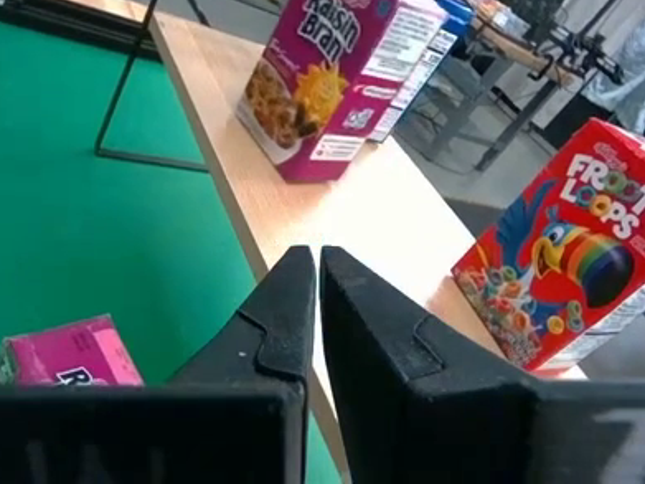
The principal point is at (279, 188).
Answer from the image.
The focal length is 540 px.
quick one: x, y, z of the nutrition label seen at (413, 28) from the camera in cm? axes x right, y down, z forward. (7.2, -8.0, 27.7)
